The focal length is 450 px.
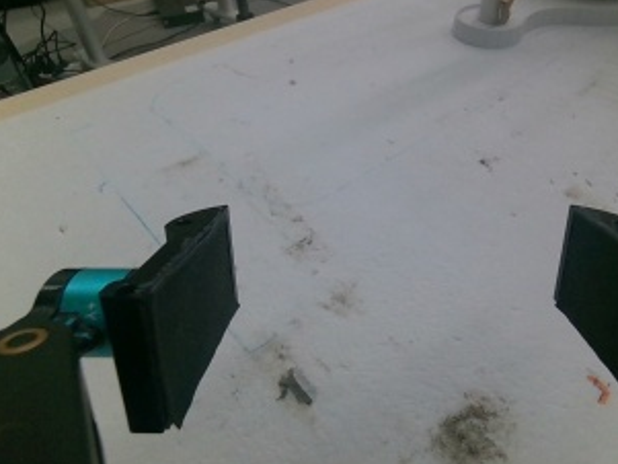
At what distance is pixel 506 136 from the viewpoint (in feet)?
0.88

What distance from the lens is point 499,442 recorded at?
14.9 centimetres

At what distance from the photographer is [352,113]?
0.982 feet

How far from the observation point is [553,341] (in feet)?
0.57

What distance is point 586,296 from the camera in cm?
8.9

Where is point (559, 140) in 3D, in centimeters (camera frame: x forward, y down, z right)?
(26.3, -5.7, 15.7)

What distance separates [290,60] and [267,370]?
264mm

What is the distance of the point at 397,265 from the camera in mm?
207

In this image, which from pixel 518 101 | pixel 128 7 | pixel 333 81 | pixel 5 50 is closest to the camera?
pixel 518 101

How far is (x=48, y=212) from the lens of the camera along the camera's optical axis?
9.96 inches

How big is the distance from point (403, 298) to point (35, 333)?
0.15m

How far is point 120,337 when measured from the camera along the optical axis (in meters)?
0.07

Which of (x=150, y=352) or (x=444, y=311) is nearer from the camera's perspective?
(x=150, y=352)

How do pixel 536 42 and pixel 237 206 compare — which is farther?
pixel 536 42

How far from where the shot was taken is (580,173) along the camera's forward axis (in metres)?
0.24

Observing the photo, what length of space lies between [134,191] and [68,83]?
155mm

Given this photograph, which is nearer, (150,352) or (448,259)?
(150,352)

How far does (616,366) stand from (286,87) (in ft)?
0.96

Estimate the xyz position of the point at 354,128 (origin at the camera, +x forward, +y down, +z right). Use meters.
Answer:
(0.287, -0.067, 0.030)

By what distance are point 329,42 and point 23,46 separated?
5.900ft

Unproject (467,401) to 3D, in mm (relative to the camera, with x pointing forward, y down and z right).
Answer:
(160, 63, 59)

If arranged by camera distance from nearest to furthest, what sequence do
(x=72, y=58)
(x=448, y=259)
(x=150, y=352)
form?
(x=150, y=352)
(x=448, y=259)
(x=72, y=58)

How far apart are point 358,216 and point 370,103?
0.11m
